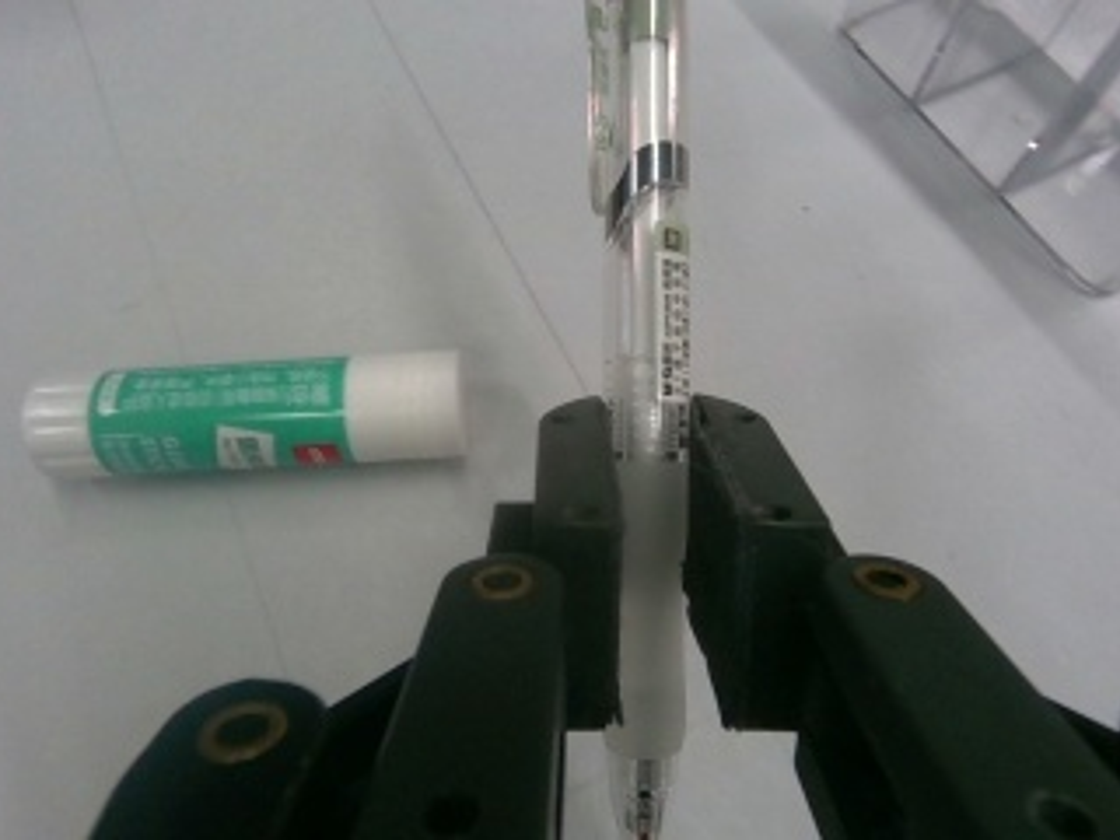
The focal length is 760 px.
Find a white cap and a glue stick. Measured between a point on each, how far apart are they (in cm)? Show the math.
White cap: pixel (404, 390), depth ≈ 17.1 cm
Glue stick: pixel (351, 411), depth ≈ 16.9 cm
Gap across the image ≈ 1.2 cm
Depth gap = 17.1 − 16.9 = 0.2 cm
Distance = √(gap across the image² + depth gap²) = √(1.2² + 0.2²) = 1.2 cm
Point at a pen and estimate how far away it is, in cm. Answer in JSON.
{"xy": [656, 348], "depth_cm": 8.9}
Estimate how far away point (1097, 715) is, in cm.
17.0
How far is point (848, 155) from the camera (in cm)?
23.6
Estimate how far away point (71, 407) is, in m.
0.168
